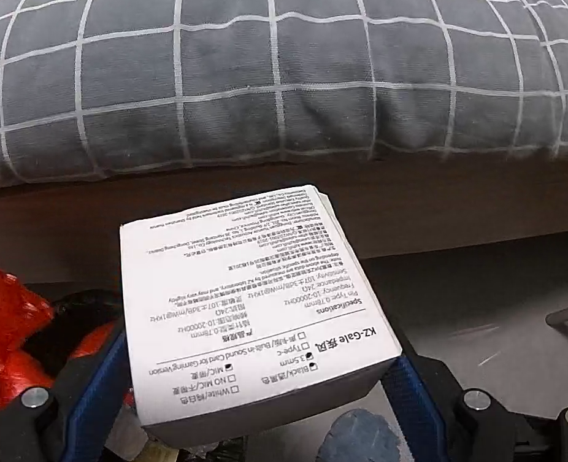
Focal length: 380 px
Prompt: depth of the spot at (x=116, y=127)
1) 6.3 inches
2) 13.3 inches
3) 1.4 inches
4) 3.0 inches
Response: 1) 6.3 inches

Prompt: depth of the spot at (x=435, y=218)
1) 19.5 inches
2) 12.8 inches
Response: 2) 12.8 inches

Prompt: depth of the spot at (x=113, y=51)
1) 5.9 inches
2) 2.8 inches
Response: 1) 5.9 inches

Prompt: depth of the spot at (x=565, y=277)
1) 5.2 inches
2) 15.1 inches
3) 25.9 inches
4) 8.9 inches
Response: 3) 25.9 inches

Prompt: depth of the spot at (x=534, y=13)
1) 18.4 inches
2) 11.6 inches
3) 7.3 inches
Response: 3) 7.3 inches

